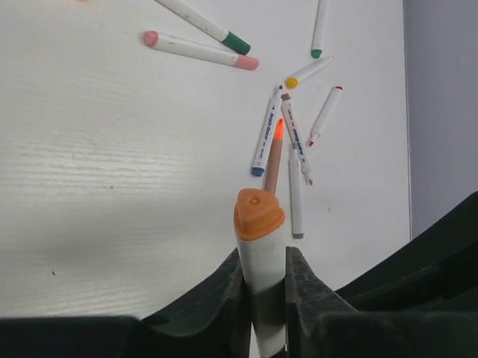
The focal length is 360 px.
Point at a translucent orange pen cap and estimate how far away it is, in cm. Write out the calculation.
Pixel: (259, 215)
Edge pixels: (234, 214), (283, 214)
Size in the image = 283 - 234 = 49 px
True size: about 1.2 cm
Depth = focal length * true size / size in the image = 360 * 1.2 / 49 = 8.8 cm
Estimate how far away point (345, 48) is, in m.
0.517
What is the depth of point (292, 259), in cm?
12.2
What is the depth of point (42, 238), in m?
0.231
